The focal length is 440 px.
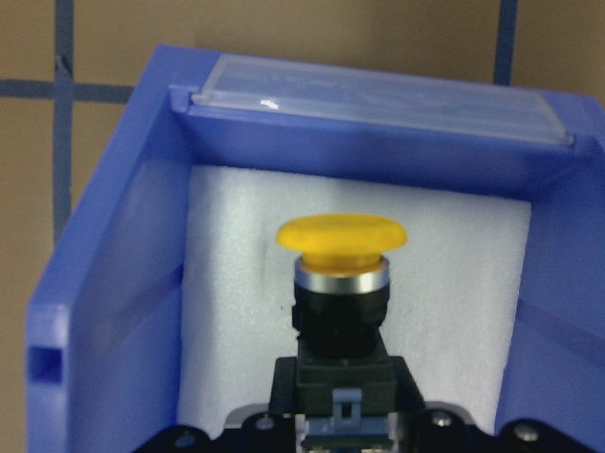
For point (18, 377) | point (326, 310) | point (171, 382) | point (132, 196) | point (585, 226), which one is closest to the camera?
point (326, 310)

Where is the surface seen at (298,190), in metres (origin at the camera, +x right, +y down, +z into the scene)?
(-0.003, -0.019, 0.217)

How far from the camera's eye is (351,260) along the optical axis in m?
0.127

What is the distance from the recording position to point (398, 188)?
221mm

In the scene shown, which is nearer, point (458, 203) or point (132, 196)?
point (132, 196)

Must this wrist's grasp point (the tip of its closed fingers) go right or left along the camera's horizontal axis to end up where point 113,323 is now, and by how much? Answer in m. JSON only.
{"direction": "left", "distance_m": 0.074}

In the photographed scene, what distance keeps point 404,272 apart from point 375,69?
11.4 cm

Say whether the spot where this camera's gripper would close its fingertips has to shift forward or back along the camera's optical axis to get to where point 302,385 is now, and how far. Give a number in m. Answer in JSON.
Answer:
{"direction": "back", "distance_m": 0.037}

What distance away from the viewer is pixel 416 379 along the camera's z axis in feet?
0.753

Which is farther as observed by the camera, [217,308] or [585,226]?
[217,308]

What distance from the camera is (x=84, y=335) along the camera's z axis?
0.120m

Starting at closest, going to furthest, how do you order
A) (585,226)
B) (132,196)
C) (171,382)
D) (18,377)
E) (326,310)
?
1. (326,310)
2. (132,196)
3. (585,226)
4. (171,382)
5. (18,377)

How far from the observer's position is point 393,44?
0.242 m

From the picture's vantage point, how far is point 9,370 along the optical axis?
254 millimetres

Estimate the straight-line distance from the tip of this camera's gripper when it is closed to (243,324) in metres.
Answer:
0.075

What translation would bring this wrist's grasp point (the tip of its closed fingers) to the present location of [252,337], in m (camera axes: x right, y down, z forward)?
(-0.039, -0.002, 0.062)

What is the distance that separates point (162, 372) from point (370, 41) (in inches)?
7.91

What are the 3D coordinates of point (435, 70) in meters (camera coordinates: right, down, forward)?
(0.073, -0.089, 0.245)

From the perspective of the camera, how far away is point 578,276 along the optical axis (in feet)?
0.611

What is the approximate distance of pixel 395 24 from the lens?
0.791ft

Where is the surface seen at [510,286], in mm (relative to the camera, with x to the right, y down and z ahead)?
(106, 30, 226)

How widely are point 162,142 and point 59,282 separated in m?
0.074

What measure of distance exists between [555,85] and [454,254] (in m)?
0.119

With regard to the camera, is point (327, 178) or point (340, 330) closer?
point (340, 330)

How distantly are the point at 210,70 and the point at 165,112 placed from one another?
0.094 ft

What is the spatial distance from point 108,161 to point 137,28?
0.411ft

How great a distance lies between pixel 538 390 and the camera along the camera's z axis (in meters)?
0.204
